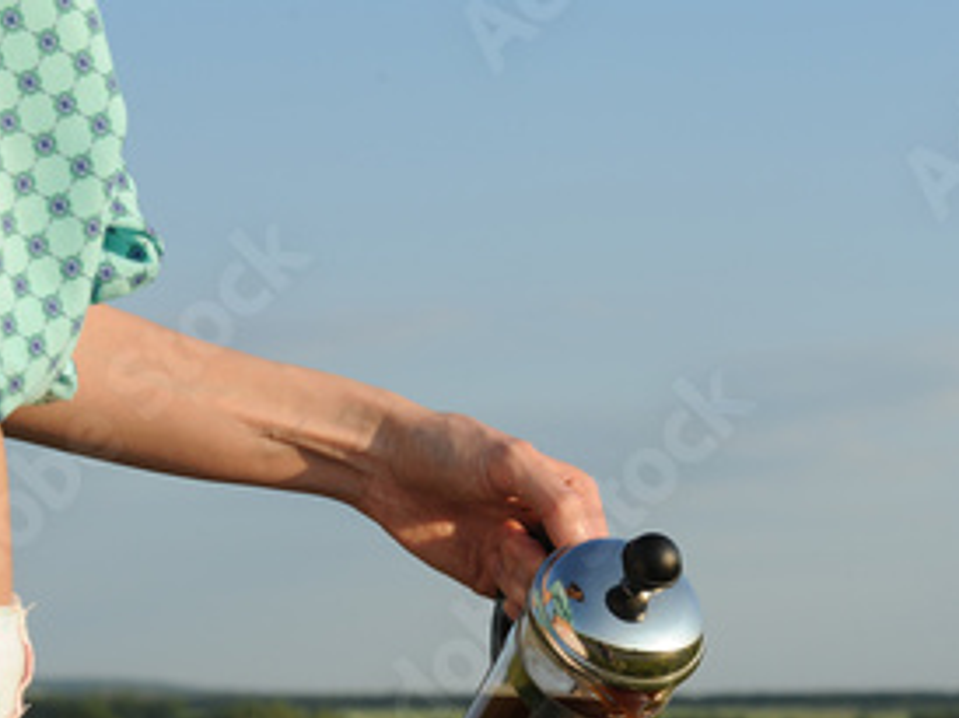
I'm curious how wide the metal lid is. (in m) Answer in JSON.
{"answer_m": 0.08}
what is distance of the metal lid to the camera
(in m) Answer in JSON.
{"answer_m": 1.21}
